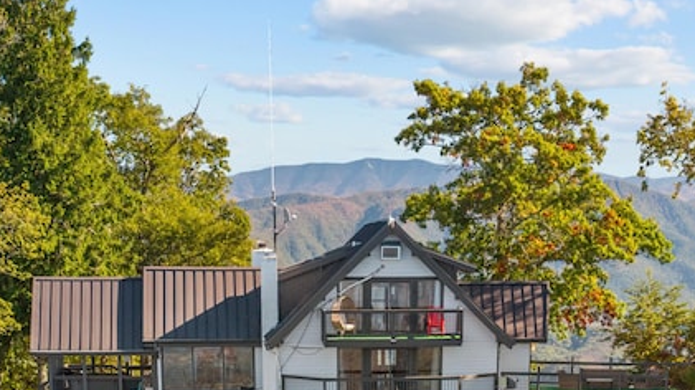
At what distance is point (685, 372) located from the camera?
30.6 meters

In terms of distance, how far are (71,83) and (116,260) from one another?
27.7ft

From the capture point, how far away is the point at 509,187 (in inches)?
1178

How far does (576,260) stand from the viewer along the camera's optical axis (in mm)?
30824

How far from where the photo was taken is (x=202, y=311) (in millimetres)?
27660

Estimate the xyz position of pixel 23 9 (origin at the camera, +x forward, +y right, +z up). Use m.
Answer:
(32.87, -13.52, 7.76)

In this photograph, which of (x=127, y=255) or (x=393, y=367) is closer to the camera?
(x=393, y=367)

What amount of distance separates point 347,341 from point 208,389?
5.46m

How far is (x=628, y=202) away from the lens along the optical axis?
3172cm

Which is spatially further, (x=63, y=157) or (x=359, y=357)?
(x=63, y=157)

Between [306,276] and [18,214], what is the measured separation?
11.5 m

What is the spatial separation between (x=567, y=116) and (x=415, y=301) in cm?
1111

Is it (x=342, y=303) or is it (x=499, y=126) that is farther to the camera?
(x=499, y=126)

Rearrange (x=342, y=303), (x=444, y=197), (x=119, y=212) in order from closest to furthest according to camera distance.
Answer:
(x=342, y=303), (x=444, y=197), (x=119, y=212)

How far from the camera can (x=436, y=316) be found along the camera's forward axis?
26029 millimetres

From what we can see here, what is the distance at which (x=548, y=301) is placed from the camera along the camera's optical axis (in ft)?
96.4

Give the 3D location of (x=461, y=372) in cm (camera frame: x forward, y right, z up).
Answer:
(2665, 385, -601)

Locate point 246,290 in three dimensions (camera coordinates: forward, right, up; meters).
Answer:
(28.37, -3.64, -3.44)

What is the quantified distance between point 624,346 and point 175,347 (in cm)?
2077

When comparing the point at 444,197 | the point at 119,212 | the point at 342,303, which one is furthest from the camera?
the point at 119,212

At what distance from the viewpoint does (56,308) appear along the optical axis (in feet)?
90.3

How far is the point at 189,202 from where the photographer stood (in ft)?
140

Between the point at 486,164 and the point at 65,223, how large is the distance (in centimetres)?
1786
